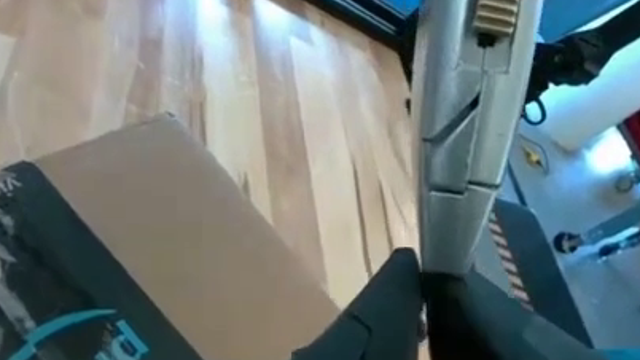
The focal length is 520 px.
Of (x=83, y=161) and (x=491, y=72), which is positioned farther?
(x=83, y=161)

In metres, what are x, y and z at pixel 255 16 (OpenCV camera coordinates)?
(-0.063, -0.162, 0.519)

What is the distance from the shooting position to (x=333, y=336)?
66 millimetres

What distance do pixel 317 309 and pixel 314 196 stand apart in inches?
7.92

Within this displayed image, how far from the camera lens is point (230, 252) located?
0.723 ft

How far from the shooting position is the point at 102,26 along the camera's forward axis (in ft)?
1.27

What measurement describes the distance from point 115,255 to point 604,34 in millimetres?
739

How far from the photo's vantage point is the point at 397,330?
67mm

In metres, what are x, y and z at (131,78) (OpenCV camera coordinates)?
(-0.133, -0.072, 0.376)

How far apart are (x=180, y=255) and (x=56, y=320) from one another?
0.165 ft

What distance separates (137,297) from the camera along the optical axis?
18.5cm

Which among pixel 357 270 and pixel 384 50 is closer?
pixel 357 270

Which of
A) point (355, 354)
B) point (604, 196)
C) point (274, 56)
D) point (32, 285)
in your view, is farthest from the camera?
point (604, 196)

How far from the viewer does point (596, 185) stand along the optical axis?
2827 millimetres

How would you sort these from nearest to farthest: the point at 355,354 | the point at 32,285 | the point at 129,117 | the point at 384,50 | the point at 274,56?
the point at 355,354 → the point at 32,285 → the point at 129,117 → the point at 274,56 → the point at 384,50

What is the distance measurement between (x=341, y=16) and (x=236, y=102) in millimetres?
258

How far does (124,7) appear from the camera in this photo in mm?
411

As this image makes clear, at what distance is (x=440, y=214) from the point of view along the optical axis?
8.9cm

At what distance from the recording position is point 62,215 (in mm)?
184

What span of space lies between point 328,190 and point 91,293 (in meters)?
0.28

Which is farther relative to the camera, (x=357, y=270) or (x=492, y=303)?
(x=357, y=270)

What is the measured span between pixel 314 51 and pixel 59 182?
0.40 meters

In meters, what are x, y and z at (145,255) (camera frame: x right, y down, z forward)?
(-0.064, 0.028, 0.195)
